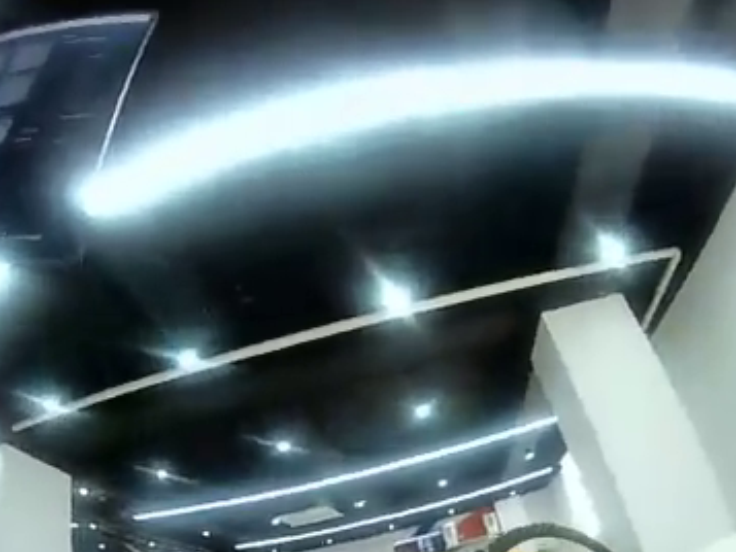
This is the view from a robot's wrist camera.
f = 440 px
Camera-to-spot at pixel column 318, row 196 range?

2.46 m

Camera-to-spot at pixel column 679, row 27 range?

1.70 m

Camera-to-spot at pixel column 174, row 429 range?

3.66 m

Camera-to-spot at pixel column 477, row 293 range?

2.88 m

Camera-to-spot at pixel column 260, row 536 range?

4.74 m

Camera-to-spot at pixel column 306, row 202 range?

2.49 m

